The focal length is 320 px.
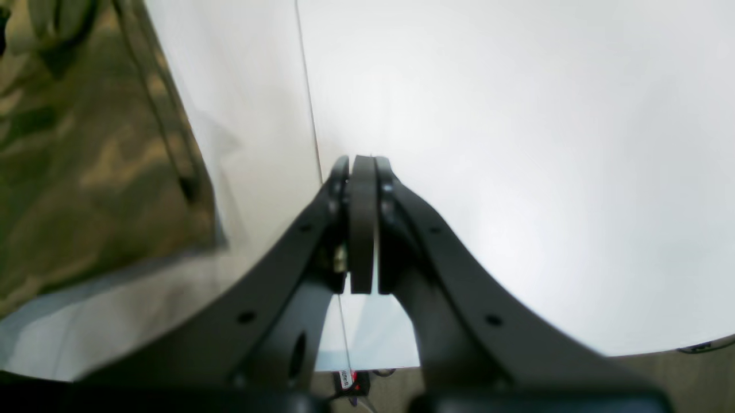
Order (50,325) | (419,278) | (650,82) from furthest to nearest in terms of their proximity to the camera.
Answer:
1. (50,325)
2. (650,82)
3. (419,278)

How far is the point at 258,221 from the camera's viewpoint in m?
0.191

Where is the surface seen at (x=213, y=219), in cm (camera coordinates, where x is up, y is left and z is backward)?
(-0.8, 9.6, -19.4)

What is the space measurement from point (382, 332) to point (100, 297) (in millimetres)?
190

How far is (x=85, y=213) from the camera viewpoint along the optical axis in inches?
7.91

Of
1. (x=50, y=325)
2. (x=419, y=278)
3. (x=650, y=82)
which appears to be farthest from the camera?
(x=50, y=325)

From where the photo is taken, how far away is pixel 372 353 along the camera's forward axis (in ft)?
0.615

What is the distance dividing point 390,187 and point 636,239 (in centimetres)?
15.4

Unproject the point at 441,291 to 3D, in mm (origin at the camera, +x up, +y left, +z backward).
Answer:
(-17, -15, -65)

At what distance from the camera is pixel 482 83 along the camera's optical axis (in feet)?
0.555

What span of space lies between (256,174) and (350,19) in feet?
0.337

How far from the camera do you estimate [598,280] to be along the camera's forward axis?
17.0 centimetres

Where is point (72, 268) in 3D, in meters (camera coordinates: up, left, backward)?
(-0.041, 0.194, -0.204)

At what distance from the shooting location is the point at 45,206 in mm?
203

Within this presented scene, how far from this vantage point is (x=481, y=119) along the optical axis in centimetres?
17.1

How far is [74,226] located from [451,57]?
0.839 feet

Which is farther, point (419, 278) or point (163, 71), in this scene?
point (163, 71)

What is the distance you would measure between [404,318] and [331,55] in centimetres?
15.6

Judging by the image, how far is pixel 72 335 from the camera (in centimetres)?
21.5

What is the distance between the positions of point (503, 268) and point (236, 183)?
0.536 ft

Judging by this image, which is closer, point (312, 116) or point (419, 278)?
point (419, 278)

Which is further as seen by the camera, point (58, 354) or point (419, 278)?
point (58, 354)

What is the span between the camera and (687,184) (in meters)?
0.161
